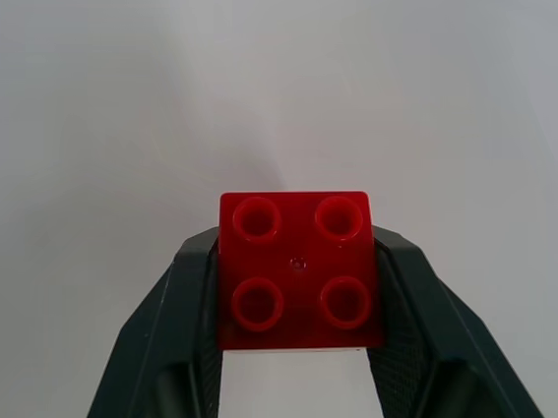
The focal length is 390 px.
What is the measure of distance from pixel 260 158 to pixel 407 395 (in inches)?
4.16

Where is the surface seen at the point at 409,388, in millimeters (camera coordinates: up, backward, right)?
(-30, -64, 22)

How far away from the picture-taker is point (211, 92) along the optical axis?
0.164 metres

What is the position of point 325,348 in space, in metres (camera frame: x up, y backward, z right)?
(-0.027, -0.075, 0.009)

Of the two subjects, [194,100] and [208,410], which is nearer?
[208,410]

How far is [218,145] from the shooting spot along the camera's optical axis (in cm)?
15.4

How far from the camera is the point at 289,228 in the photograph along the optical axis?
80 mm

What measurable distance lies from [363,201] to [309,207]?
1.1 cm

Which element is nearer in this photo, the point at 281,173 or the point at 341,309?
the point at 341,309

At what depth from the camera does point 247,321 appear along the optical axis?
0.239 feet

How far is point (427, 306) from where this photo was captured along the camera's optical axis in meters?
0.064

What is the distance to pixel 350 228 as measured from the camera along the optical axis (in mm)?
81

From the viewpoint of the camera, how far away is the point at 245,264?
3.07 inches

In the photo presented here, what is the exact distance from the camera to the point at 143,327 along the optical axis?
6.2 cm

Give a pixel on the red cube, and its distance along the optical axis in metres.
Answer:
(296, 268), 0.078 metres

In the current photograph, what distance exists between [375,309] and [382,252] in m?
0.011
